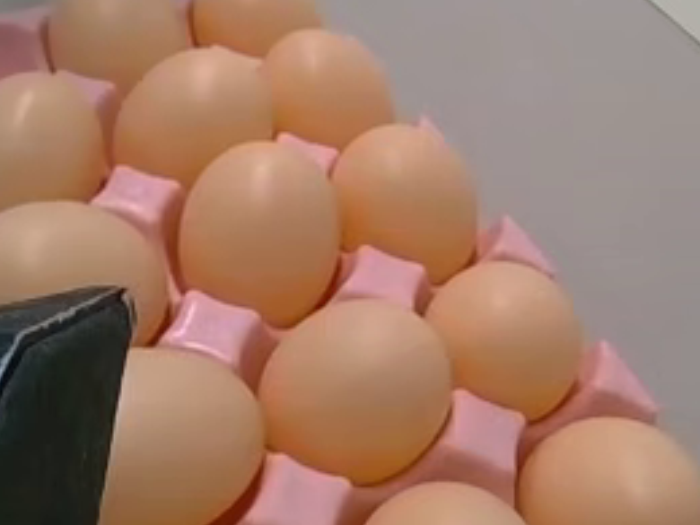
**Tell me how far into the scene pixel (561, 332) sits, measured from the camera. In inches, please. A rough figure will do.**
10 in

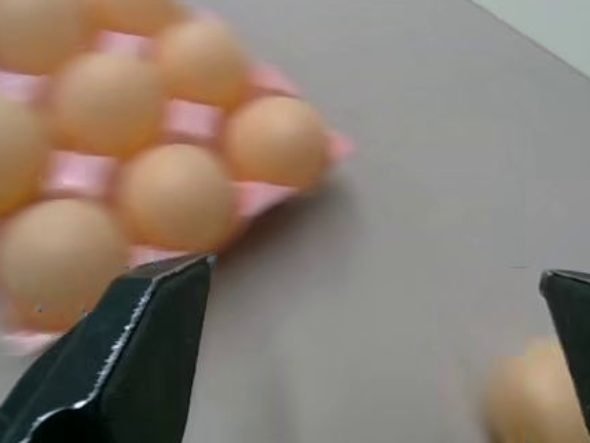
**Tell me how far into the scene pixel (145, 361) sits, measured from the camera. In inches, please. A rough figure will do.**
3 in

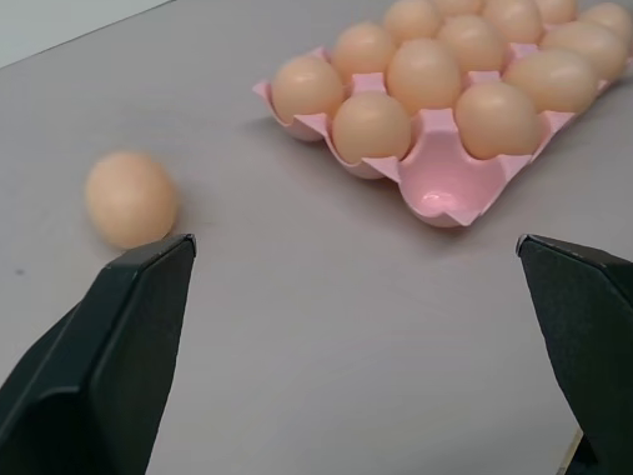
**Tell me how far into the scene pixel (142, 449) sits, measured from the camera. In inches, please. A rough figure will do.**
3 in

